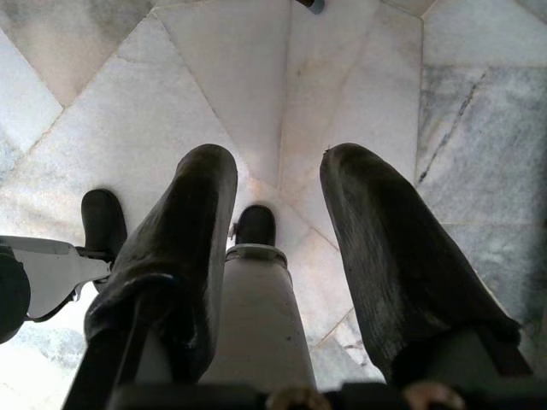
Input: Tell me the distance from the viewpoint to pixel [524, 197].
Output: It's about 0.644m away.
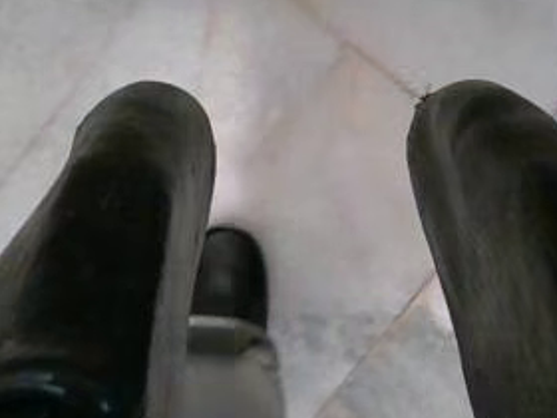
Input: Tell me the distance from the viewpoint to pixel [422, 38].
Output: It's about 0.631m away.
